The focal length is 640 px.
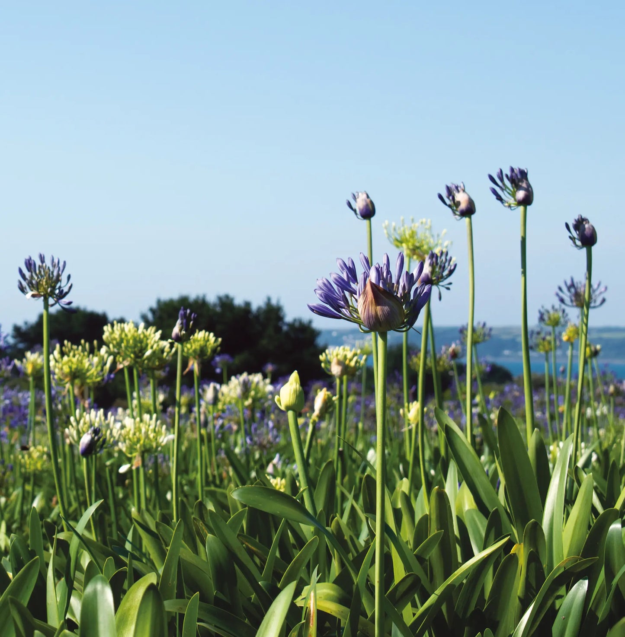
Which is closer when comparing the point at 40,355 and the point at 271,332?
the point at 40,355

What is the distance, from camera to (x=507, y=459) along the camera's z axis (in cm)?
209

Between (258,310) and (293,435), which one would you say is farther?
(258,310)

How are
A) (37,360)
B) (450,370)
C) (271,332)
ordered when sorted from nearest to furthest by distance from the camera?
(37,360) → (450,370) → (271,332)

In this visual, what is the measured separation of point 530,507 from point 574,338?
127 inches

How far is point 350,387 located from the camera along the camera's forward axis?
9109 mm

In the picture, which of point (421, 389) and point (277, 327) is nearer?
point (421, 389)

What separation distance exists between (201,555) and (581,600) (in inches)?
48.7

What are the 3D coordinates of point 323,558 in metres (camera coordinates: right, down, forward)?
(0.04, 0.82, 2.21)

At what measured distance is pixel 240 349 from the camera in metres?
32.3

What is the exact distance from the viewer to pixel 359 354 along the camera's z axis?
3605mm

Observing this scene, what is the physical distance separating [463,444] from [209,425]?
2.86 m

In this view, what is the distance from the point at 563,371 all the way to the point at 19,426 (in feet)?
21.9

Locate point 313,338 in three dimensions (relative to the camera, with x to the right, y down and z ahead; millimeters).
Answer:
(66, 1003, 32875)

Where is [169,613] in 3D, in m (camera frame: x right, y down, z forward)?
(-0.40, 0.83, 1.81)

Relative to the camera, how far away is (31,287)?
8.94ft

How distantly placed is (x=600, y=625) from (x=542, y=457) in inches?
29.3

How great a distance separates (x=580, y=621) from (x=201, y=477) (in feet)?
7.71

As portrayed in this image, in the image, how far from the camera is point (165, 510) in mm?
2760

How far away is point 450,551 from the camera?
2004mm

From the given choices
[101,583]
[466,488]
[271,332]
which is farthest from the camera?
[271,332]

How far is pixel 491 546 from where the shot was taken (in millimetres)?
1743

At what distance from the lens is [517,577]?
1.86m
